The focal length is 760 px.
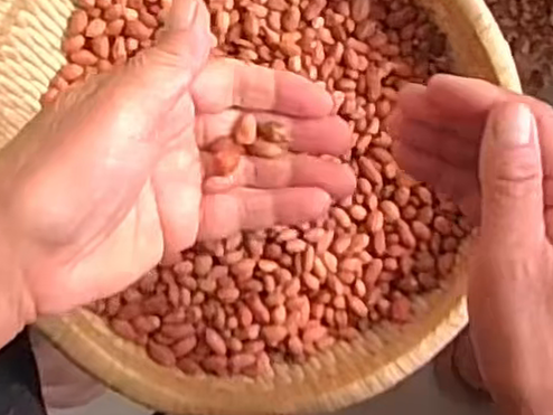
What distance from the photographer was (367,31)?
0.442m

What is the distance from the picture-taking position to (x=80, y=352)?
397 millimetres

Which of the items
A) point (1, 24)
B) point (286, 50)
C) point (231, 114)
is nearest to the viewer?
point (231, 114)

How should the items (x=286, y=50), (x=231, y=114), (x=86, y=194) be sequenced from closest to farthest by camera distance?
(x=86, y=194), (x=231, y=114), (x=286, y=50)

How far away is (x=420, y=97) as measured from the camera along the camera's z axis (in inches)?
12.09

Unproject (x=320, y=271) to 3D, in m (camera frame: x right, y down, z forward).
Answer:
(0.027, 0.037, 0.451)

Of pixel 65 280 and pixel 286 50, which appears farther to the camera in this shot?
pixel 286 50

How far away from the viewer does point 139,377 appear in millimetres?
404

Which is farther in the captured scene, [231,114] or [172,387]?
[172,387]

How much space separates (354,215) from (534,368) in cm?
19.8

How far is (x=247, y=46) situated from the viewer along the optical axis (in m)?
0.443

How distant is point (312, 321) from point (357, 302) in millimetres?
29

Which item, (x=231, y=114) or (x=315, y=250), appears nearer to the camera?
(x=231, y=114)

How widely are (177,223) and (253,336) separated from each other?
0.161m

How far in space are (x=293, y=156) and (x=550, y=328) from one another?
0.393 ft

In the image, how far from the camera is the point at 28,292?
0.261 metres

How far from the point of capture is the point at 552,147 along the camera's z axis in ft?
0.907

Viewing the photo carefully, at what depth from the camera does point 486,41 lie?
401mm

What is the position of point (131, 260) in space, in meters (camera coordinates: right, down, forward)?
(-0.054, 0.019, 0.290)

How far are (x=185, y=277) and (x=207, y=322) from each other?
2.9cm

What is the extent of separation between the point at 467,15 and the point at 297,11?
0.101m

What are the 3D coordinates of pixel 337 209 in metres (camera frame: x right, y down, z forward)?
(0.037, 0.001, 0.455)

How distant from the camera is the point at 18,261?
9.85 inches
